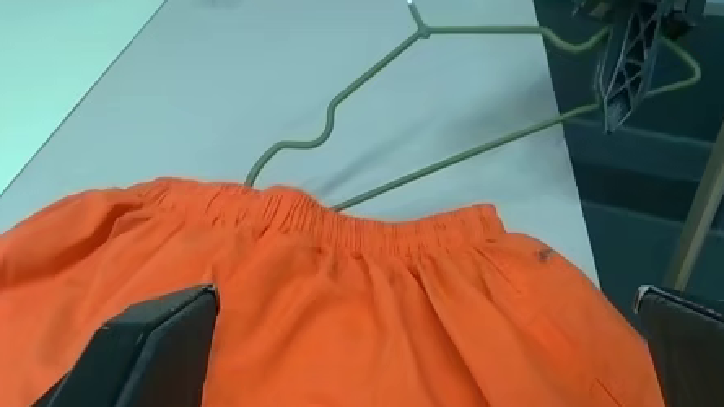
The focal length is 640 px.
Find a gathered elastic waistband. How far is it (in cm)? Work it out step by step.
Pixel: (282, 209)
Opposite edges: (158, 204), (502, 235)
Apparent size = sqrt((502 - 158)**2 + (235 - 204)**2) = 345 px
True size ~ 19.9 cm
Depth = focal length * true size / apparent size = 640 * 19.9 / 345 = 36.9 cm
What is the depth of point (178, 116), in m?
0.492
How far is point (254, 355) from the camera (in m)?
0.292
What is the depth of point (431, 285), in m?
0.313
